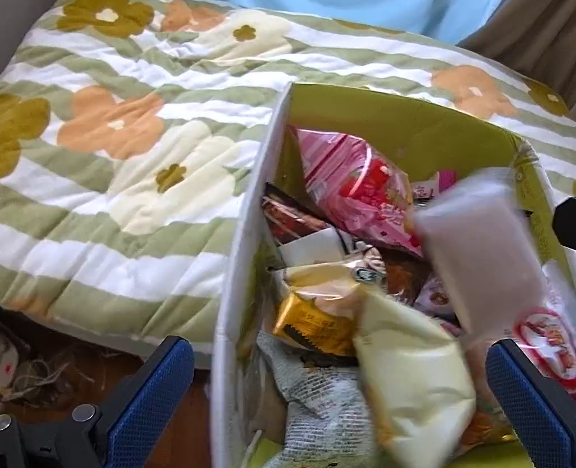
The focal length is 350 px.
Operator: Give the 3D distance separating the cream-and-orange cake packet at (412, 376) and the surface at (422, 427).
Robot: 2.9cm
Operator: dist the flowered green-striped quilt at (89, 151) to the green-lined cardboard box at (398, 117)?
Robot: 58.3cm
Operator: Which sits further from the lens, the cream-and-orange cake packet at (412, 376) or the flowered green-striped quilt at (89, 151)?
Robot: the flowered green-striped quilt
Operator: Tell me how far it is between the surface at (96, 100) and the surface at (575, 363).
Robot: 88.5cm
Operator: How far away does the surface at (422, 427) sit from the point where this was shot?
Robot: 14.7cm
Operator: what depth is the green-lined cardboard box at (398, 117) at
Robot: 30.0cm
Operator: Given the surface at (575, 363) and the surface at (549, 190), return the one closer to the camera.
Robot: the surface at (575, 363)
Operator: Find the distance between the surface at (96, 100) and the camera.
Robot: 65.8cm
